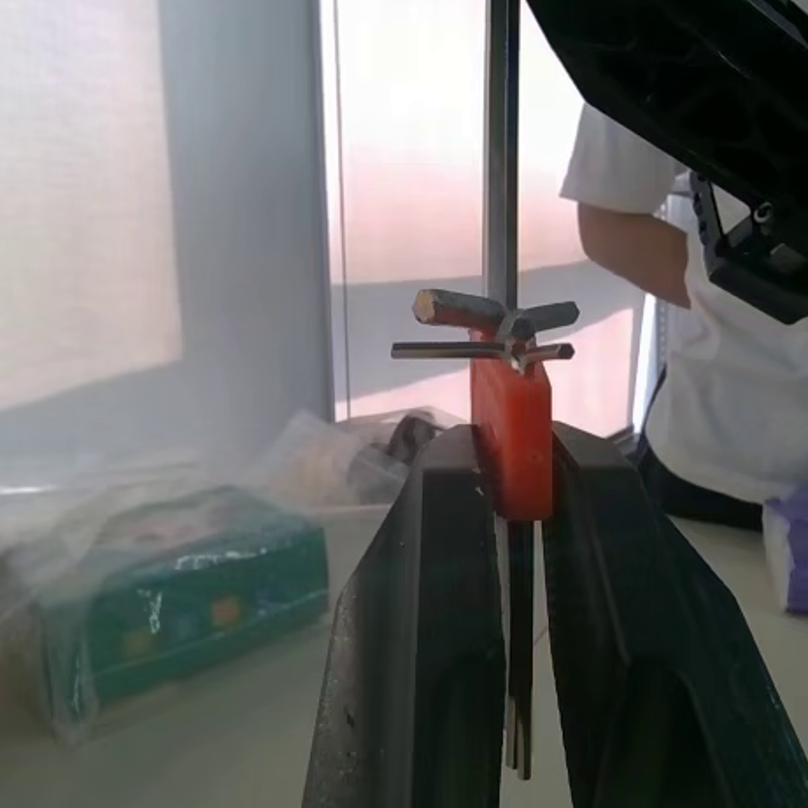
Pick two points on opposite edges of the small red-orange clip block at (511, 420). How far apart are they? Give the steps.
Real size: about 1.8 cm
Opposite edges: (510, 366), (514, 518)
Apparent size = sqrt((514 - 510)^2 + (518 - 366)^2) = 152 px
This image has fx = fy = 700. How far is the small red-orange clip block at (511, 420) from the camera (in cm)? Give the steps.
Distance = focal length * real size / apparent size = 700 * 1.8 / 152 = 8.3 cm
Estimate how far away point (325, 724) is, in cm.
6.2
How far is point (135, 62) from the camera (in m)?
0.779
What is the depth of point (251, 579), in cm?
44.7
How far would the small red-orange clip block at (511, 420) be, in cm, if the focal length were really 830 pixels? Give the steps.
Distance = focal length * real size / apparent size = 830 * 1.8 / 152 = 9.8 cm
